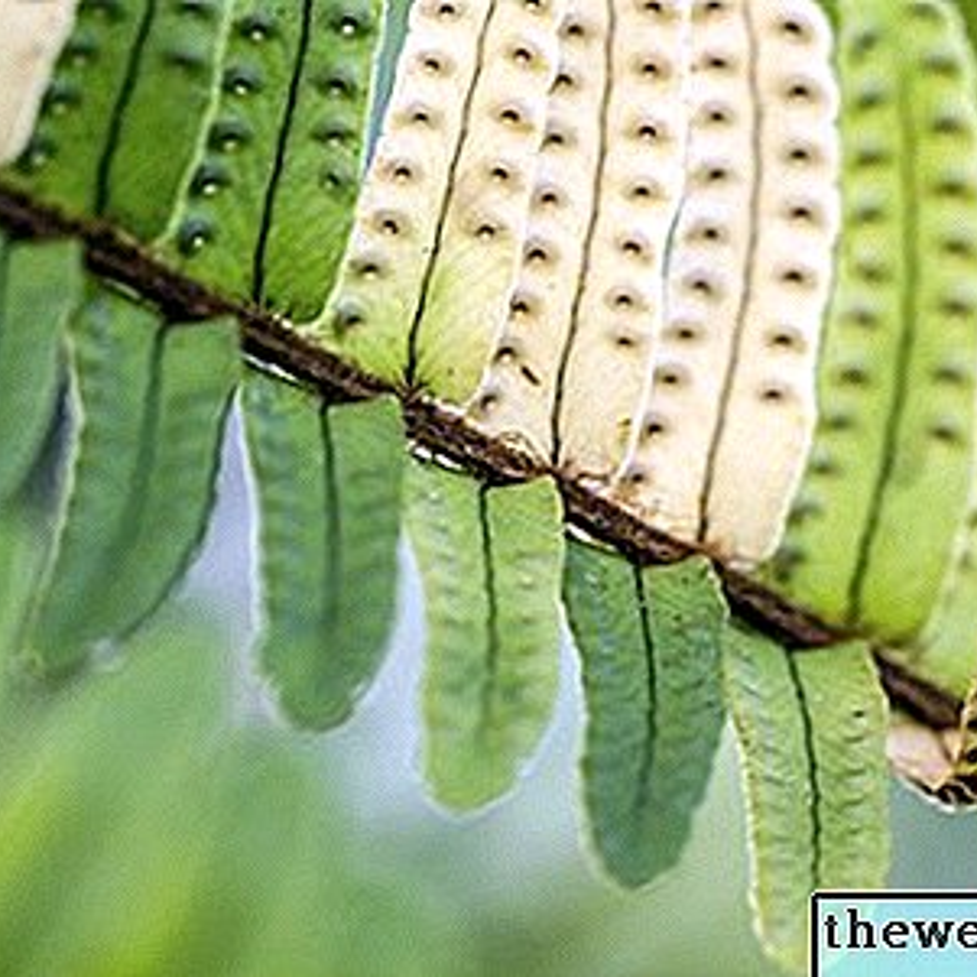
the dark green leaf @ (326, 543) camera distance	23 cm
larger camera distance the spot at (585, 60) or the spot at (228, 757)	the spot at (228, 757)
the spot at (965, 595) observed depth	26 cm
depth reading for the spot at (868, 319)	26 cm
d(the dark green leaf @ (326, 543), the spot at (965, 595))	5 cm
